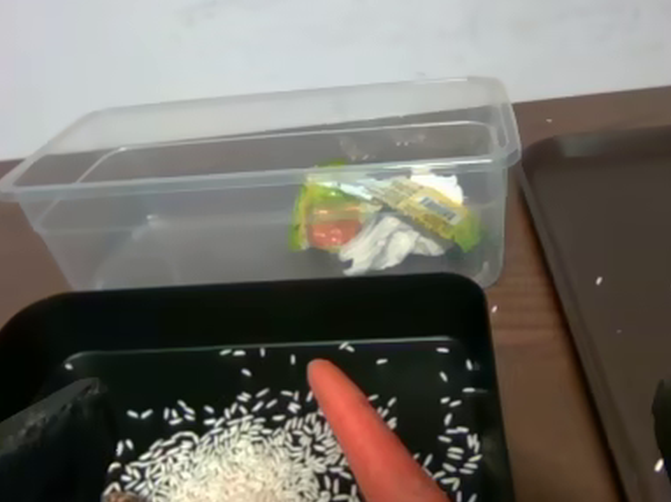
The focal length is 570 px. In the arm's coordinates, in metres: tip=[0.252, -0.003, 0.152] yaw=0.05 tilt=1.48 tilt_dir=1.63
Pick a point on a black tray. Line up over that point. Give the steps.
Black tray: pixel (139, 337)
Spot straight below the gripper: below the image
Error right in the image ~ -0.164 m
Error up in the image ~ 0.190 m
Image right, in the arm's axes = (cos(yaw), sin(yaw)) = (cos(0.05), sin(0.05)) = (0.999, 0.050)
Image up, in the arm's axes = (-sin(yaw), cos(yaw)) = (-0.050, 0.999)
Move = error right * image right + error up * image up = -0.164 * (0.999, 0.050) + 0.190 * (-0.050, 0.999) = (-0.173, 0.182) m
Goal = tip + move = (0.252, -0.003) + (-0.173, 0.182) = (0.079, 0.179) m
Length of the move = sqrt((-0.173)**2 + 0.182**2) = 0.251 m
Lined up before moving (within 0.02 m)? 0.251 >= 0.02, so no
